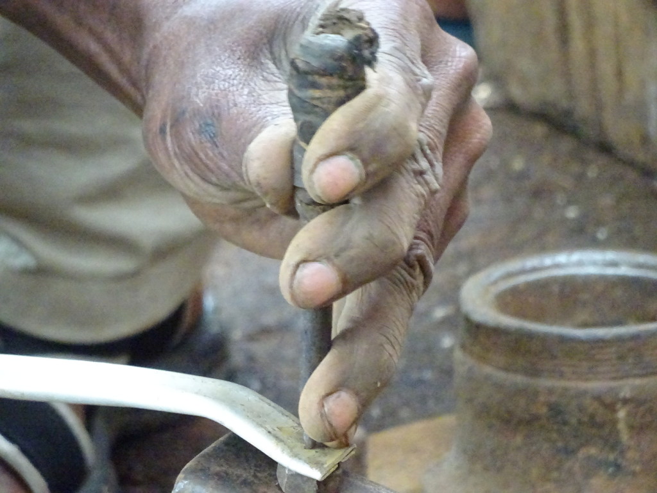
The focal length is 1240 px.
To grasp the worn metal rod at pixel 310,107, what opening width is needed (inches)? 0.7 inches
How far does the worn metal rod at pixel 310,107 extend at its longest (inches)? 4.7 inches
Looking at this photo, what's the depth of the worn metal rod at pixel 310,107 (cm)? 34.4 centimeters
